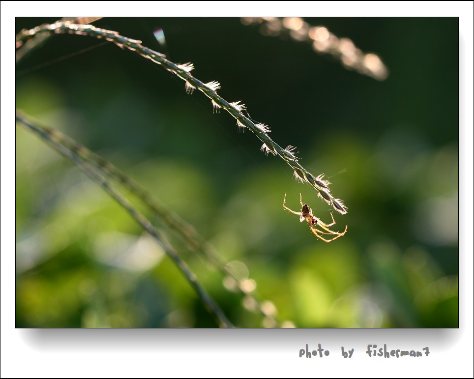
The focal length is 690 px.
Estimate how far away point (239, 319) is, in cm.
24.5
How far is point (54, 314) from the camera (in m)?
0.236
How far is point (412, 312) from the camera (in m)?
0.234
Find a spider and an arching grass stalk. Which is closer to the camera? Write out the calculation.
Spider: pixel (315, 221), depth ≈ 19.8 cm
Arching grass stalk: pixel (202, 88), depth ≈ 15.1 cm
Comparison: 15.1 < 19.8
Answer: arching grass stalk
